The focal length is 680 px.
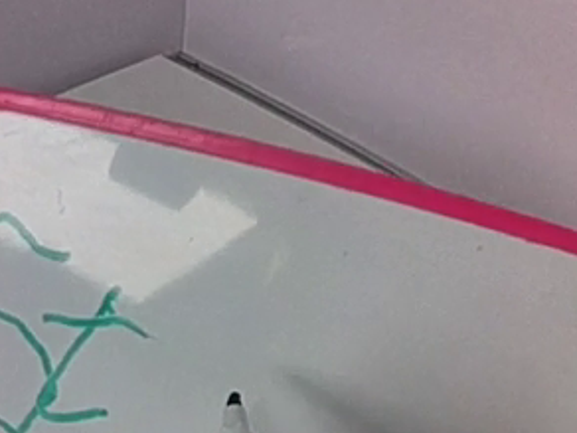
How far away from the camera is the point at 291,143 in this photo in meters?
0.670

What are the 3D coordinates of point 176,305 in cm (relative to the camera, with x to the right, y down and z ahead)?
(-2.6, 2.0, 15.4)

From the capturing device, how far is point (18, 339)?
0.156 metres

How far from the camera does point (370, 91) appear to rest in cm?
67.8

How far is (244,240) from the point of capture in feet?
0.500

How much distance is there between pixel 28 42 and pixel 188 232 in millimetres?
570

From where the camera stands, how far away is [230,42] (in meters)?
0.778

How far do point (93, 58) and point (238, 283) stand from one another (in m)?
0.637

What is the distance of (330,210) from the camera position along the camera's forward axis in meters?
0.151

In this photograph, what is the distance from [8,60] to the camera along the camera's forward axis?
63.1 centimetres

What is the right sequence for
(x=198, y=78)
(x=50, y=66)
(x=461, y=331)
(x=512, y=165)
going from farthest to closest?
1. (x=198, y=78)
2. (x=50, y=66)
3. (x=512, y=165)
4. (x=461, y=331)

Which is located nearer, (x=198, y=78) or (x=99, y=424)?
(x=99, y=424)

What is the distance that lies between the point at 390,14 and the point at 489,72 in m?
0.110

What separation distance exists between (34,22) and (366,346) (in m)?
0.596

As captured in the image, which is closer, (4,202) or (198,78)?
(4,202)

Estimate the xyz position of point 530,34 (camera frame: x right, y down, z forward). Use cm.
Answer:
(20.3, -15.5, 53.8)

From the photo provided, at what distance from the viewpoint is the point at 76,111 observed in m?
0.153

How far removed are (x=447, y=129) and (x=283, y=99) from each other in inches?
8.11

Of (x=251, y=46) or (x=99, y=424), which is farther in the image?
(x=251, y=46)

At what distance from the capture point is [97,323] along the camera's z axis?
0.155 meters

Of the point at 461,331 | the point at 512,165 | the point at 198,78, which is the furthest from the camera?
the point at 198,78

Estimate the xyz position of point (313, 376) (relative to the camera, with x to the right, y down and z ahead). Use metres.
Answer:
(0.006, 0.037, 0.153)
